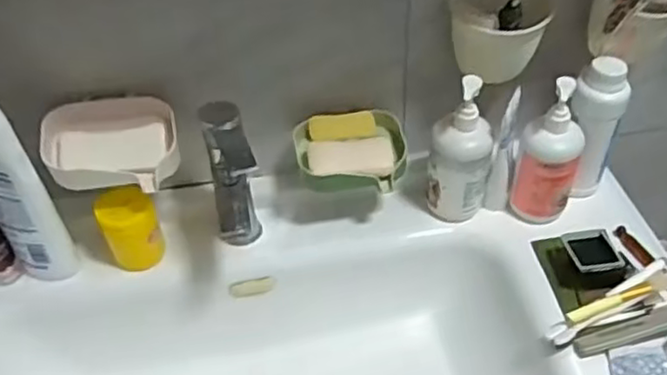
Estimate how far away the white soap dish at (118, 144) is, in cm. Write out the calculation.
Endpoints: (39, 144), (178, 144)
Real span ≈ 14.6 cm
Span in pixels = 178 - 39 = 139 px
Focal length ≈ 660 px
Distance = focal length × real span / span in pixels = 660 × 14.6 / 139 = 69.3 cm
